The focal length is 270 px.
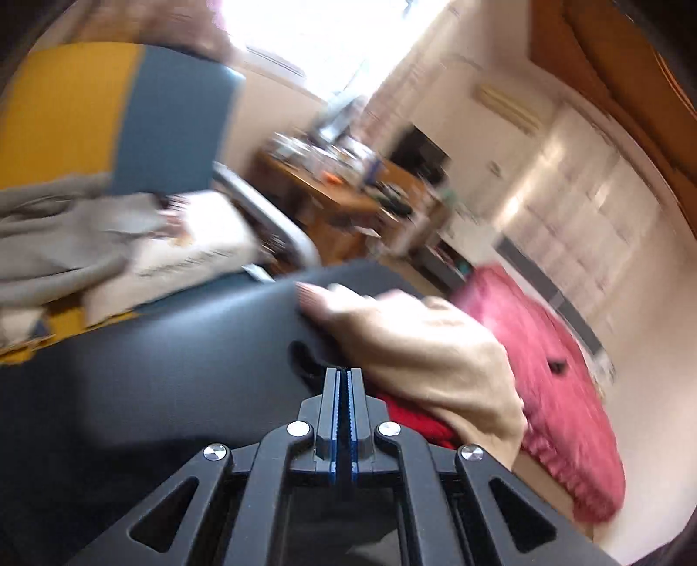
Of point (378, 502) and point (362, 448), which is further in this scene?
point (378, 502)

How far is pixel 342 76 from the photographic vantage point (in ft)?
3.659

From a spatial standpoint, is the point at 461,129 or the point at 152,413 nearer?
the point at 152,413

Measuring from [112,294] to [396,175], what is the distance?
2.037 m

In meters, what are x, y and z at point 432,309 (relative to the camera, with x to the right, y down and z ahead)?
(0.161, 0.012, 0.458)

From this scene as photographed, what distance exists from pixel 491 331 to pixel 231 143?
1.386m

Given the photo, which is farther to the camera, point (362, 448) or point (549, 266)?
point (549, 266)

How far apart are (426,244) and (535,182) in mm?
1451

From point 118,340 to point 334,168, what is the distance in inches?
47.47

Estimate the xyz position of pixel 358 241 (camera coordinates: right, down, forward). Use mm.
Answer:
(86, -314, 1346)

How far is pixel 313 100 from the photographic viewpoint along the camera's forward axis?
3.648 ft

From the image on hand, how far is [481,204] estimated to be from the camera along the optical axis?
2.457 m

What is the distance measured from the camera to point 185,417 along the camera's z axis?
228 millimetres

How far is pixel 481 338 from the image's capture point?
41.6cm

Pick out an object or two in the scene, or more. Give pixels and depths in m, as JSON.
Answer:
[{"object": "red garment", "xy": [414, 418], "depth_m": 0.357}, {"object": "beige sweater", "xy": [436, 344], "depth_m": 0.380}, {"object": "pink cushion", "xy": [566, 370], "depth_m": 1.122}]

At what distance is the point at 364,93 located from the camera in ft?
3.788

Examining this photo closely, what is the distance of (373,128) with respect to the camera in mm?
1330

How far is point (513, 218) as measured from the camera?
2.310 m
